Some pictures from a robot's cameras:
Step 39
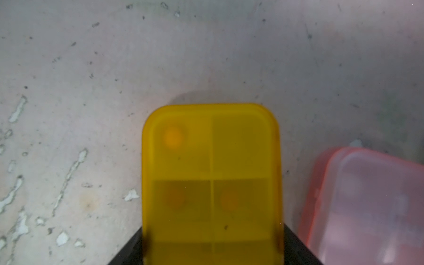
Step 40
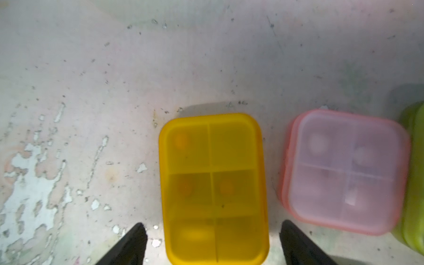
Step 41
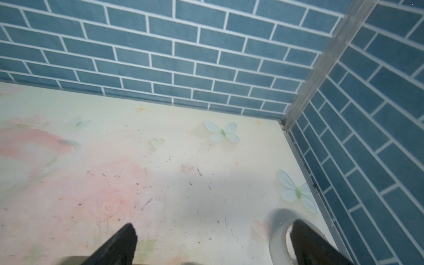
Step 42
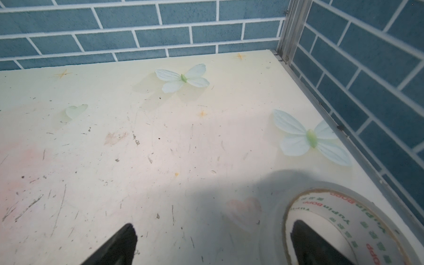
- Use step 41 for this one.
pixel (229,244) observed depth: 28.4 cm
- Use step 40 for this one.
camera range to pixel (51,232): 12.8 cm
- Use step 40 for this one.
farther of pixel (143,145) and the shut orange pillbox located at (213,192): Pixel (143,145)
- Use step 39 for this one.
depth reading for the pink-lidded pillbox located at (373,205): 8.8 cm
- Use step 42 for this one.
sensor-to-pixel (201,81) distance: 31.9 cm
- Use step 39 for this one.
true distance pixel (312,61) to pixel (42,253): 20.2 cm
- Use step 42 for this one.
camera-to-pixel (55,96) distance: 28.9 cm
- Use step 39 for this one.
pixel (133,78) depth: 9.8 cm
